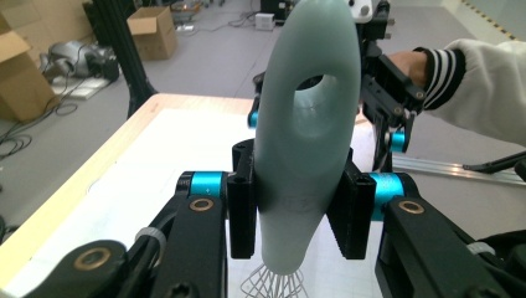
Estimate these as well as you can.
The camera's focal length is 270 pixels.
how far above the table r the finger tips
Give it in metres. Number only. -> 0.274
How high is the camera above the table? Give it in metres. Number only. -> 0.354
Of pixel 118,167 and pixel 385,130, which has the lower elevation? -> pixel 118,167
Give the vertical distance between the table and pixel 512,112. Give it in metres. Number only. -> 0.190
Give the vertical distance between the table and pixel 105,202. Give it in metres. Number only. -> 0.000
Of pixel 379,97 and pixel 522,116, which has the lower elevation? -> pixel 522,116
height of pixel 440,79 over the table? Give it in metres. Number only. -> 0.215
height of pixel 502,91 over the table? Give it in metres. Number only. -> 0.208
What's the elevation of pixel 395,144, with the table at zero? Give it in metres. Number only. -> 0.215
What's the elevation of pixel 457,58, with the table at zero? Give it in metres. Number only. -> 0.233
